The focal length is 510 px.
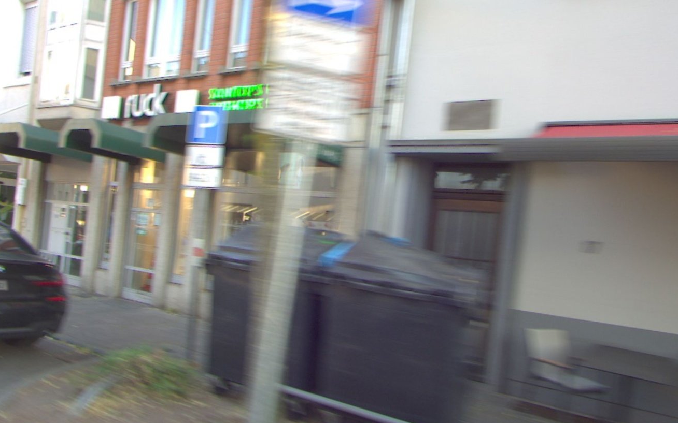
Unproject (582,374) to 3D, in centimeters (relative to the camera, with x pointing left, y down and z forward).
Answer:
(-265, 170, 537)

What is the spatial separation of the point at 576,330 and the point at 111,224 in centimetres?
920

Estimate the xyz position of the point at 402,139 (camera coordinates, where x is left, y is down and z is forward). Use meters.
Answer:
(-0.85, -0.91, 6.90)

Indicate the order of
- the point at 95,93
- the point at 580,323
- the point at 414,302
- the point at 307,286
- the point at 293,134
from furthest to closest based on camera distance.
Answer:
the point at 95,93 → the point at 580,323 → the point at 307,286 → the point at 414,302 → the point at 293,134

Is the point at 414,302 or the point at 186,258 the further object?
the point at 186,258

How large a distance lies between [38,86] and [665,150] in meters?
12.7

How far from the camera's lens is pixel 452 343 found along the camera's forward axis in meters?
3.52

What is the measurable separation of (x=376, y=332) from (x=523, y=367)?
2760mm

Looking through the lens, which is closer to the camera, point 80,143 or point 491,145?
point 491,145

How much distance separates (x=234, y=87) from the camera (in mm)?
2507

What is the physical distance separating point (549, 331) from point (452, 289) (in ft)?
8.42

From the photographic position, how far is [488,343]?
620 cm

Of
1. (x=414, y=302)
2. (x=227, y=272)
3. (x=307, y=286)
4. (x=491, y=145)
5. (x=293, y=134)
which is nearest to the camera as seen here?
(x=293, y=134)

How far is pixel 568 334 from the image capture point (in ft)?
17.9

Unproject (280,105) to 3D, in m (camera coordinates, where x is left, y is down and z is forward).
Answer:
(0.27, -0.47, 2.45)

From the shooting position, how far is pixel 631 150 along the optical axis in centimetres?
368

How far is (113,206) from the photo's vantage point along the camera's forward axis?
35.7 feet

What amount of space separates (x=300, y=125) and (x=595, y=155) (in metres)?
2.51

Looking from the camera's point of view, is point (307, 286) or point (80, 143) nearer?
point (307, 286)

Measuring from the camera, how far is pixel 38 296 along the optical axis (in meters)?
5.22

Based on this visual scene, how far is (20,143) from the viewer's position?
9.55 m

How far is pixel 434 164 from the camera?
22.5 ft

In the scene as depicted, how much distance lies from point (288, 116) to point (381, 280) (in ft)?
5.50
